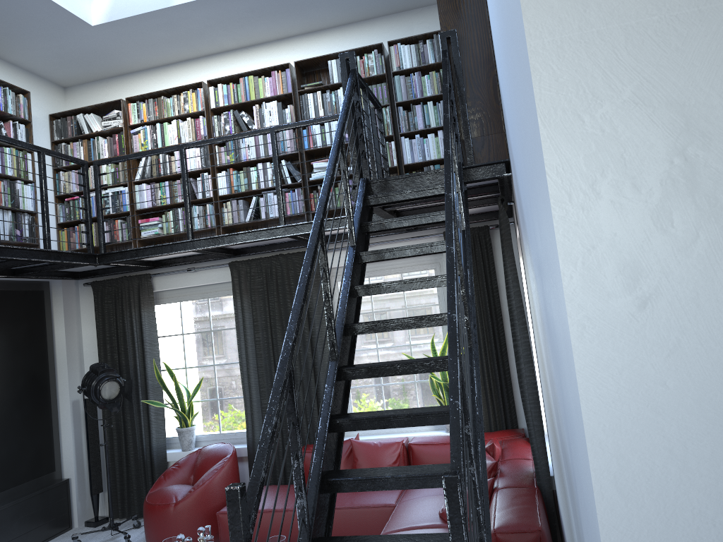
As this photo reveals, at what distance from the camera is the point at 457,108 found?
12.2ft

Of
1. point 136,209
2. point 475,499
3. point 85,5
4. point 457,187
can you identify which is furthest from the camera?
point 136,209

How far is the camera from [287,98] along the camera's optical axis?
598 centimetres

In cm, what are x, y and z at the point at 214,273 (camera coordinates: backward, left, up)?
(-622, 146, -27)

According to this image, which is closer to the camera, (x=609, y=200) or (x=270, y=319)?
(x=609, y=200)

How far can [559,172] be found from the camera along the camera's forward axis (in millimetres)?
1041

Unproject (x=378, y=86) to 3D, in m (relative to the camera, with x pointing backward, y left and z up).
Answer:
(-5.67, -0.16, 1.45)

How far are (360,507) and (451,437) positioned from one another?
10.7ft

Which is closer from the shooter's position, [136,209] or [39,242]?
[39,242]

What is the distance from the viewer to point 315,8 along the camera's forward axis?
5.69 m

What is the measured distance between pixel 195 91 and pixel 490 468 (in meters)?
4.34

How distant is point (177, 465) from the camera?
573cm

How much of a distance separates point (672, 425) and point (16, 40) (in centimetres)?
625

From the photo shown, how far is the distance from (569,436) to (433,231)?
4.30 m

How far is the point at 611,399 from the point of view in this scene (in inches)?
39.3

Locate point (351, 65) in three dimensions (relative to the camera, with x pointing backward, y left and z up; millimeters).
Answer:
(-3844, 63, 1106)

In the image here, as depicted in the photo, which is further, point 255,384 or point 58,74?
point 58,74

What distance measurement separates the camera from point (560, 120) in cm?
105

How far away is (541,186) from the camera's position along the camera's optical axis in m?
1.20

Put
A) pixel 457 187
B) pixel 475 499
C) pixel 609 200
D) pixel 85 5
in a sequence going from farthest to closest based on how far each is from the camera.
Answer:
pixel 85 5, pixel 457 187, pixel 475 499, pixel 609 200

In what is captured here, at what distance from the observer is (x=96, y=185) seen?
5.53m

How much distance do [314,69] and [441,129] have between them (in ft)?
4.75

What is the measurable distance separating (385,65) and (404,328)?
3520 mm
